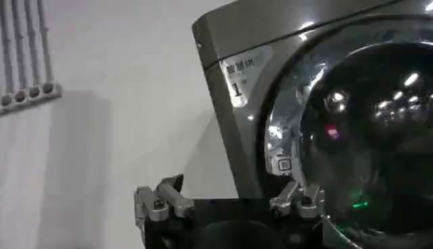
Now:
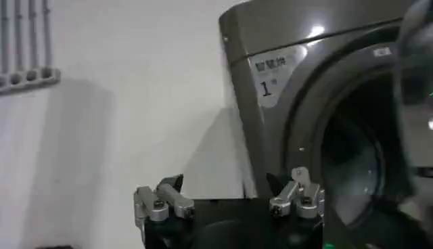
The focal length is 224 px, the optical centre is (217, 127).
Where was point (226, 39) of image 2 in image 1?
[200, 46]
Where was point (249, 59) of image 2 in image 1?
[220, 62]
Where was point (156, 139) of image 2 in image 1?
[154, 143]
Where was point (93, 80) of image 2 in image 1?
[91, 91]
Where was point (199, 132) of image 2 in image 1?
[194, 133]
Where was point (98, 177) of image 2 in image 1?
[102, 183]
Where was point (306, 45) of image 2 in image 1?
[272, 45]
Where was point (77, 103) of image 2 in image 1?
[78, 114]
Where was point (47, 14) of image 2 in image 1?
[45, 33]
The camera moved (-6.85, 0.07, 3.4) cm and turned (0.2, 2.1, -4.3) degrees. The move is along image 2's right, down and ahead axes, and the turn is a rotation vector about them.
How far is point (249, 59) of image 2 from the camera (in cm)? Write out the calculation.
Same point in image 1: (220, 62)
Lens distortion: small
With the camera's turn undone = (220, 62) rotated by (-0.2, -2.1, 4.3) degrees = (217, 63)
Parallax in x = 217 - 249 = -32 px
Pixels from centre = 217 - 217 = 0 px
Depth = (focal length · move right - pixels from centre · move ahead) / parallax = (224 · (-6.85) - 0 · 3.4) / (-32) = (-1534.4 - 0) / (-32) = -1534.4 / (-32) = 48.0 cm
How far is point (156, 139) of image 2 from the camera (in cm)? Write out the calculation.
Same point in image 1: (154, 143)
Lens distortion: small
With the camera's turn undone = (154, 143) rotated by (-0.2, -2.1, 4.3) degrees = (144, 139)
Parallax in x = 144 - 156 = -12 px
Pixels from centre = 144 - 217 = -73 px
Depth = (focal length · move right - pixels from centre · move ahead) / parallax = (224 · (-6.85) - (-73) · 3.4) / (-12) = (-1534.4 - (-248.2)) / (-12) = -1286.2 / (-12) = 107.2 cm
